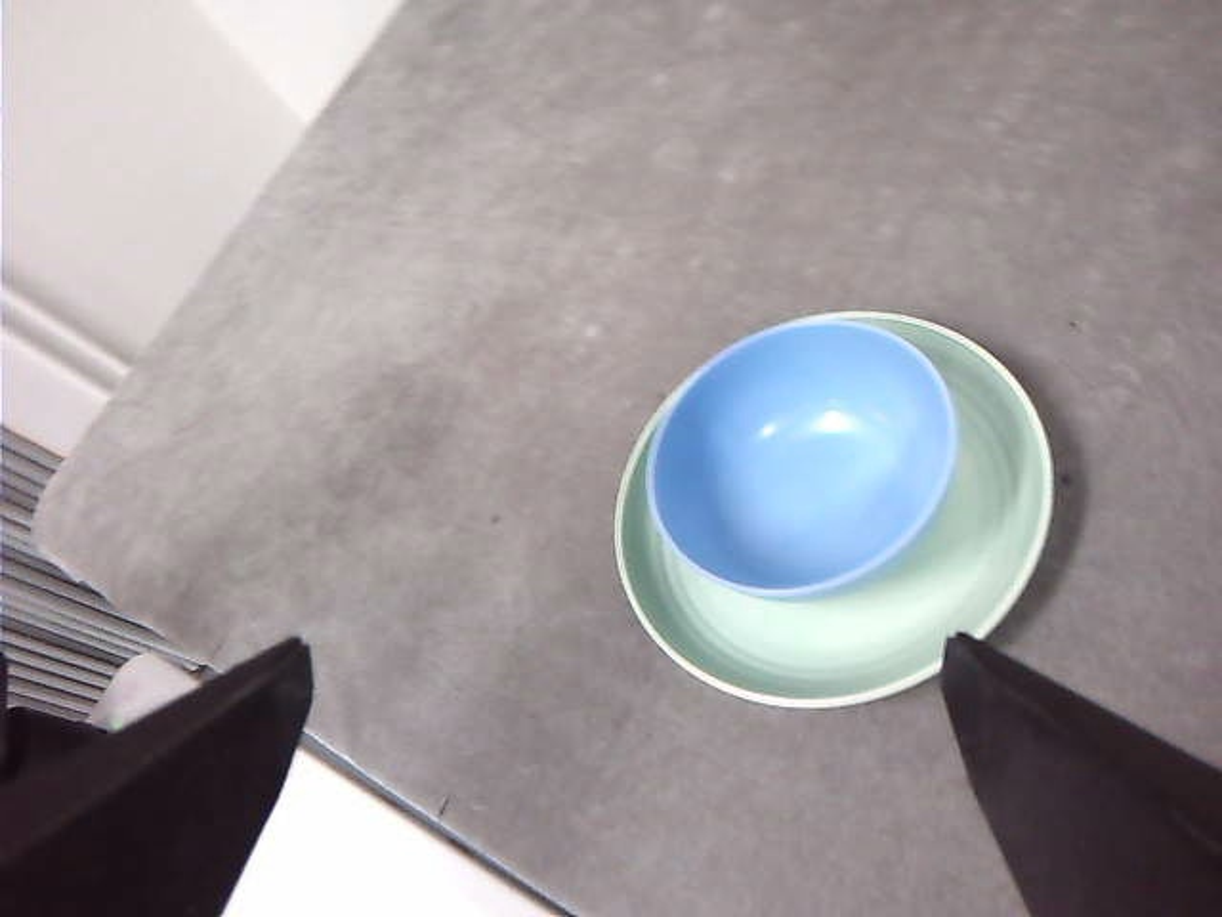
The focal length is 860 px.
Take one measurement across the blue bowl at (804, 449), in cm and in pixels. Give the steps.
Real size: about 13.4 cm
Opposite edges: (695, 564), (911, 348)
Size in the image = sqrt((911 - 695)^2 + (564 - 348)^2) = 305 px
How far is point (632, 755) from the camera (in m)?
0.398
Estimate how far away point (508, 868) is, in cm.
39.8
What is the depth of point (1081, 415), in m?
0.383
